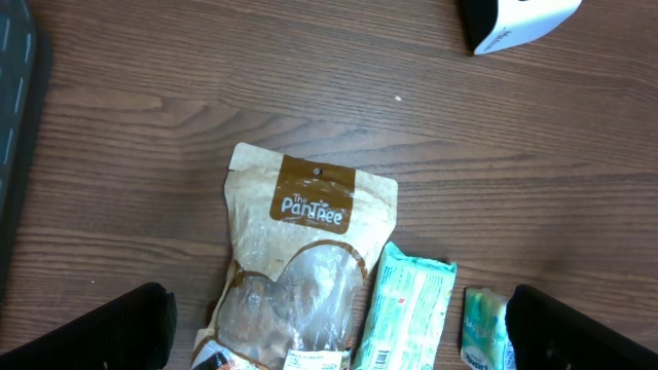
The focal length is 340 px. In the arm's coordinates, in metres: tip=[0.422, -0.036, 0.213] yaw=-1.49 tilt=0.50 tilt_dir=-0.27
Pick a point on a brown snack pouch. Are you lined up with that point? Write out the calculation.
Brown snack pouch: pixel (307, 256)
Going straight down, the gripper lands at: (287, 228)
Error right in the image: about 0.017 m
Error up in the image: about -0.024 m
Image right, in the arm's axes = (cos(yaw), sin(yaw)) = (cos(-1.49), sin(-1.49)) = (0.081, -0.997)
Image up, in the arm's axes = (-sin(yaw), cos(yaw)) = (0.997, 0.081)
Move = error right * image right + error up * image up = 0.017 * (0.081, -0.997) + (-0.024) * (0.997, 0.081) = (-0.023, -0.019) m
New position = tip + move = (0.422, -0.036) + (-0.023, -0.019) = (0.399, -0.055) m
Length of the move = sqrt((-0.023)^2 + (-0.019)^2) = 0.030 m
Lined up (within 0.02 m)? 0.030 >= 0.02, so no
